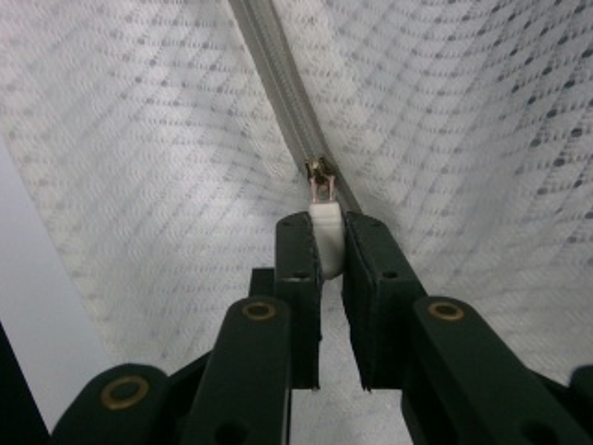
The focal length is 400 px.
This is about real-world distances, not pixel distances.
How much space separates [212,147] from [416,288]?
0.277 ft

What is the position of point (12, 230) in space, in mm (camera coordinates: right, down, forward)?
(-84, 2, 117)

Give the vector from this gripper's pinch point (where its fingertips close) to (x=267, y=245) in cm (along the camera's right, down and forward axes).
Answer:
(-1.6, 0.1, 1.2)

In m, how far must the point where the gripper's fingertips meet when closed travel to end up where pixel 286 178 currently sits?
0.03

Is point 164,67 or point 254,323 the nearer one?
point 254,323

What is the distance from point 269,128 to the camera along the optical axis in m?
0.12

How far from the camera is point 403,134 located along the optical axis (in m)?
0.14

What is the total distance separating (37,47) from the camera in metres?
0.13

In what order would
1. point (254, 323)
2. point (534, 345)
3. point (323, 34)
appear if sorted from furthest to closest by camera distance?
point (534, 345) → point (323, 34) → point (254, 323)

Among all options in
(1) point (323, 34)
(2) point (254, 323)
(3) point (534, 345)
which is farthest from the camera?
(3) point (534, 345)

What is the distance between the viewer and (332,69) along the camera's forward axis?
0.12 metres

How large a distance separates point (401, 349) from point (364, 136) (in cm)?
7.3

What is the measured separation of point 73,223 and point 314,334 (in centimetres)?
8.7

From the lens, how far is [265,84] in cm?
11.8

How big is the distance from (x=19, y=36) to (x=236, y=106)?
0.07 m

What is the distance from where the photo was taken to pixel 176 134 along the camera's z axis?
5.12 inches

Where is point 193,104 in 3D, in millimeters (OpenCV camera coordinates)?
(-34, -38, 131)

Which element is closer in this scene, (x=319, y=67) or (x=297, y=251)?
(x=297, y=251)

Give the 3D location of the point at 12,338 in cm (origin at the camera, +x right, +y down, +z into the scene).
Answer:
(-8.0, 3.3, 11.1)

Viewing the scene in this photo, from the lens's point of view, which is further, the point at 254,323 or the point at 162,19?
the point at 162,19

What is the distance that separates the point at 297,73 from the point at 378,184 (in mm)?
43

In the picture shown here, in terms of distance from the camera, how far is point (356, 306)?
8.6 centimetres

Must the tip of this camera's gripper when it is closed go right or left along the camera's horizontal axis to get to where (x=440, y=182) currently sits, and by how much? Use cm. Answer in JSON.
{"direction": "right", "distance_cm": 4.4}

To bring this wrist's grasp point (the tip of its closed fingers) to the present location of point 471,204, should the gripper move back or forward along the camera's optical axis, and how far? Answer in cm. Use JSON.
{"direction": "forward", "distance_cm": 3.3}

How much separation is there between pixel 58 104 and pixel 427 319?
126mm

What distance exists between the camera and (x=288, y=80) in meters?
0.12

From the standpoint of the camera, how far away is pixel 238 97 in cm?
12.0
